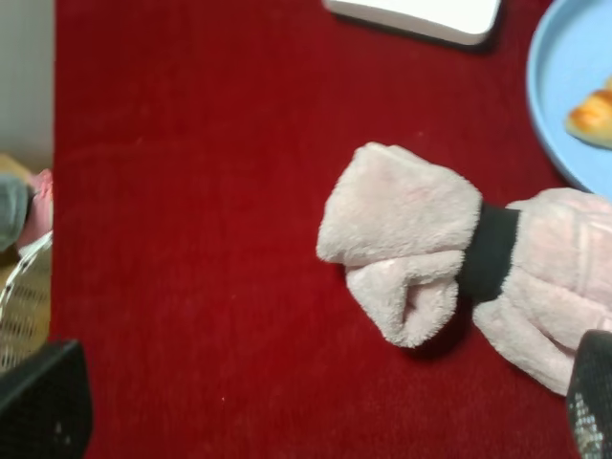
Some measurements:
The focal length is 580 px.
[request] Am I to the right of the plate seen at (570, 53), meaning I should slide left?
[reply] no
[request] remaining TCP advance to the plate, in centimetres?
[reply] around 38.0 centimeters
